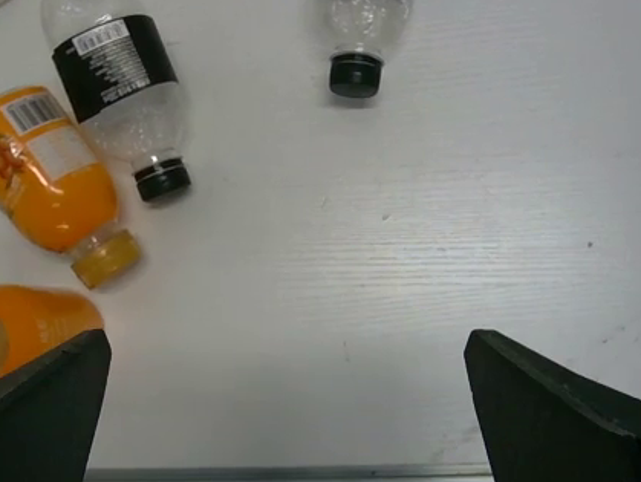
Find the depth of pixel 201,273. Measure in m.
0.372 m

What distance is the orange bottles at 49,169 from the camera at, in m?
0.323 m

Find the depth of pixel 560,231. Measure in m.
0.358 m

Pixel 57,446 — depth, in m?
0.115 m

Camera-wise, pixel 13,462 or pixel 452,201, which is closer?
Pixel 13,462

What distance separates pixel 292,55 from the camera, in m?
0.382 m

